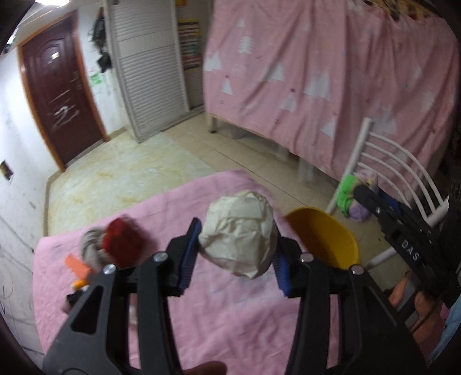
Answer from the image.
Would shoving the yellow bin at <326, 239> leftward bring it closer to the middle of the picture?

Yes.

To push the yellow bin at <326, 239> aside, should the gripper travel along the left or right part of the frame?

Right.

